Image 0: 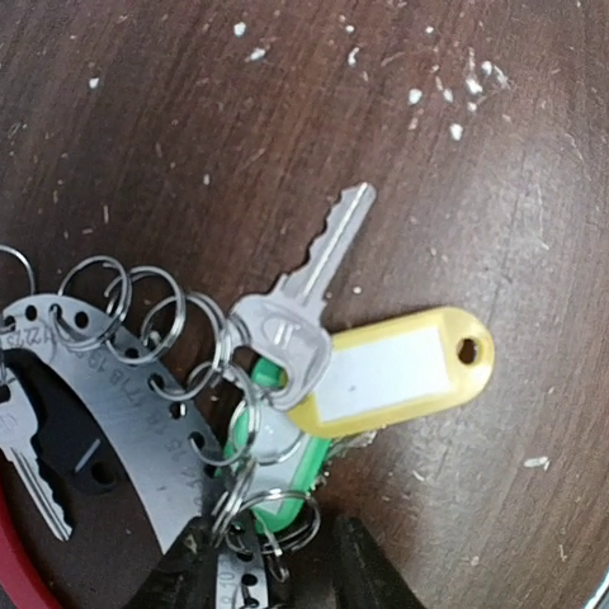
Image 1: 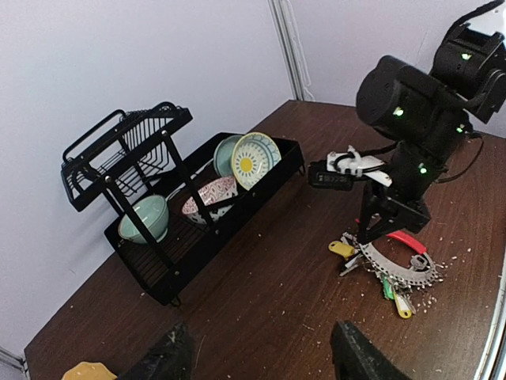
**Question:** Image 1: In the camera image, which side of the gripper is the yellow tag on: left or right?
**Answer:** right

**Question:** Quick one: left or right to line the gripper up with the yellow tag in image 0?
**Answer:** right

